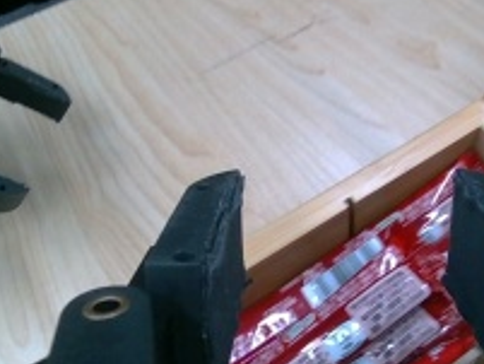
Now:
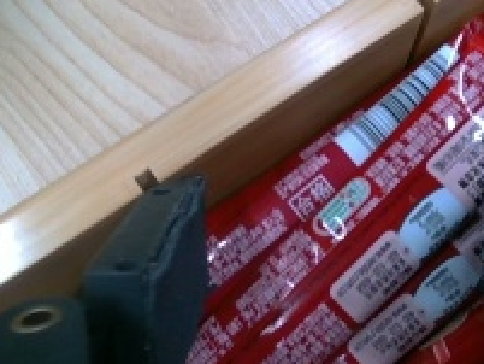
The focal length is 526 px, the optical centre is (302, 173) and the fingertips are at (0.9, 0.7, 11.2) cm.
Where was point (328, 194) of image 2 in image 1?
[294, 321]
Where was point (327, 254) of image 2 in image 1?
[283, 351]
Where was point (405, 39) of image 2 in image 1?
[342, 222]
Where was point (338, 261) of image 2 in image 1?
[287, 354]
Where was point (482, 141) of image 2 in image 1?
[380, 295]
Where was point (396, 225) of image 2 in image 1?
[322, 336]
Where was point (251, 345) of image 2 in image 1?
out of view
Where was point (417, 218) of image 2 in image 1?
[336, 335]
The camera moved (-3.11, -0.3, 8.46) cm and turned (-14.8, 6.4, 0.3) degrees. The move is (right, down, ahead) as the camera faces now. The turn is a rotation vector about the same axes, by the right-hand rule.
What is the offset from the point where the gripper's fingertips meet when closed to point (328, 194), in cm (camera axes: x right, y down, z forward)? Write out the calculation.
Same point in image 1: (294, 321)
Lens distortion: small
Without the rotation = (294, 321) rotated by (14.8, -6.4, -0.3) degrees = (236, 182)
Disparity in x = 236 - 328 = -92 px
Pixels from centre = 236 - 302 = -66 px
Depth = (focal length * move right - pixels from centre * move ahead) / disparity = (526 * (-3.11) - (-66) * 8.46) / (-92) = (-1635.86 - (-558.36)) / (-92) = -1077.5 / (-92) = 11.7 cm
Right of the camera = (x - centre x) * depth / focal length = (328 - 302) * 11.7 / 526 = 0.6 cm
Down from the camera = (y - centre y) * depth / focal length = (194 - 173) * 11.7 / 526 = 0.5 cm
Offset = (right, down, depth) - fingertips = (0.6, 0.5, 11.7) - (0.9, 0.7, 11.2) = (-0.3, -0.2, 0.5) cm
If I closed now, would that point be between the fingertips? maybe
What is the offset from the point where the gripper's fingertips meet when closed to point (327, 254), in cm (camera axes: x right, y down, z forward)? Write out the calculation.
Same point in image 1: (283, 351)
Lens distortion: small
Without the rotation = (283, 351) rotated by (14.8, -6.4, -0.3) degrees = (226, 210)
Disparity in x = 226 - 327 = -101 px
Pixels from centre = 226 - 302 = -76 px
Depth = (focal length * move right - pixels from centre * move ahead) / disparity = (526 * (-3.11) - (-76) * 8.46) / (-101) = (-1635.86 - (-642.96)) / (-101) = -992.9 / (-101) = 9.8 cm
Right of the camera = (x - centre x) * depth / focal length = (327 - 302) * 9.8 / 526 = 0.5 cm
Down from the camera = (y - centre y) * depth / focal length = (254 - 173) * 9.8 / 526 = 1.5 cm
Offset = (right, down, depth) - fingertips = (0.5, 1.5, 9.8) - (0.9, 0.7, 11.2) = (-0.4, 0.8, -1.4) cm
If I closed now, would that point be between the fingertips? yes
